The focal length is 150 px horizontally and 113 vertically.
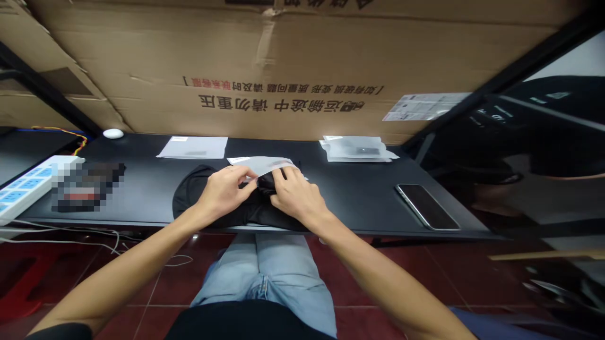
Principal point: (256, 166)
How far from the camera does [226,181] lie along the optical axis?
25.1 cm

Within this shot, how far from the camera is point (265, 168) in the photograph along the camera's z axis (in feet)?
1.10

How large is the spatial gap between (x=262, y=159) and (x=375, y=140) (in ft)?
1.43

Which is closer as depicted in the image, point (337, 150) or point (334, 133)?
point (337, 150)

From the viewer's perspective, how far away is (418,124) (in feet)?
1.69

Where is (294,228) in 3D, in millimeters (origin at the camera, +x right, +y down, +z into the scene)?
(82, 175, 322)

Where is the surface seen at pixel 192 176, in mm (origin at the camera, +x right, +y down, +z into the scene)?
(-172, 33, 404)

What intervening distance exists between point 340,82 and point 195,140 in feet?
1.54

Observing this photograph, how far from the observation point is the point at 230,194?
0.26 metres

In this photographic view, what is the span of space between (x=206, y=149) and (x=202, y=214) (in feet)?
1.02

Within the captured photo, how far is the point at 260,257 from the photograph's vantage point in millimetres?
402

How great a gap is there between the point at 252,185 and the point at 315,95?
0.36 metres

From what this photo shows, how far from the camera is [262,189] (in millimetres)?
319

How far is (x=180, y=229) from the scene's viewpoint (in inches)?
9.60

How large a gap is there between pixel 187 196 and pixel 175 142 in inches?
10.56

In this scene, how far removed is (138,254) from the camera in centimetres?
23.1

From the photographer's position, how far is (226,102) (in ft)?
1.36

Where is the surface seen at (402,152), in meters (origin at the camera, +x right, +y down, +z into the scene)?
(0.563, -0.073, 0.582)

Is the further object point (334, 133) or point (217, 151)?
point (334, 133)

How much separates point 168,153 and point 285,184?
15.11 inches
